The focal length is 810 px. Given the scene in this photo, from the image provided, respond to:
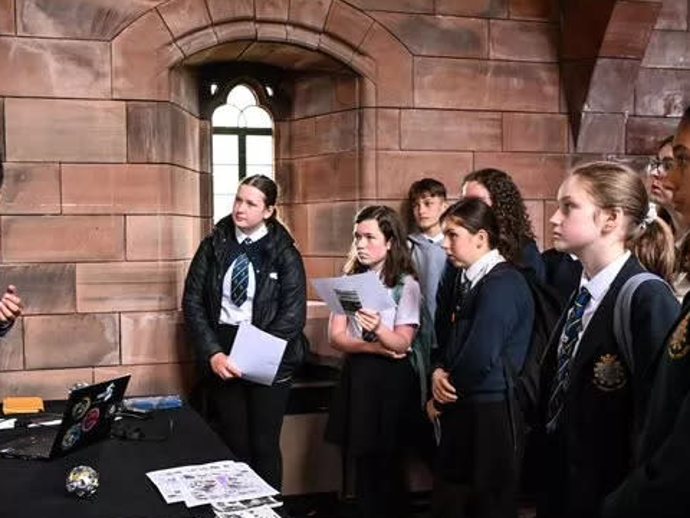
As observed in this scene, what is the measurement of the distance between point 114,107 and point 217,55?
2.39 feet

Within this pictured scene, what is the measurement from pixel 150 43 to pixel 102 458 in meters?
2.30

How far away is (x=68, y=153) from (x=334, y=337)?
155 centimetres

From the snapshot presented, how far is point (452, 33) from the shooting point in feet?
14.6

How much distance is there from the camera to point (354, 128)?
4.37 m

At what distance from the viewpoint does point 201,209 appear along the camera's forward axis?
447 cm

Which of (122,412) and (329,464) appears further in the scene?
(329,464)

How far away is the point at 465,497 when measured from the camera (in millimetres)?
2814

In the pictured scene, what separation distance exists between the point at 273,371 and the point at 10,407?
1.07m

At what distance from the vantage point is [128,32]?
3.85 meters

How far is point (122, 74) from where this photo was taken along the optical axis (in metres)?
3.85

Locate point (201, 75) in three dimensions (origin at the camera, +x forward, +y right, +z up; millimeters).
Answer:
(4490, -798, 1018)

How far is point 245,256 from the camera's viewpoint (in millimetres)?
3484

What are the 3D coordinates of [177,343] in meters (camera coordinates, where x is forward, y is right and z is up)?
(3.95, -0.84, -0.42)

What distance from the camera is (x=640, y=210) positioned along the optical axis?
1.96 m

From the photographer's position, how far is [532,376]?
283 centimetres

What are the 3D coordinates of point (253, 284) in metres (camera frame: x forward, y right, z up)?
(3.47, -0.40, -0.11)

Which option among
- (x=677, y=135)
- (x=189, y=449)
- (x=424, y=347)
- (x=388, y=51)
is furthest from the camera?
(x=388, y=51)

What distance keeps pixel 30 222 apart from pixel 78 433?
5.74ft

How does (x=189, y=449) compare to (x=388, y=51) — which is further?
(x=388, y=51)

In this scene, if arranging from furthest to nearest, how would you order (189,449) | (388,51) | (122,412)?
(388,51), (122,412), (189,449)

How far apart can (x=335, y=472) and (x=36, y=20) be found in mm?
2609

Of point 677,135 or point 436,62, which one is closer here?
point 677,135
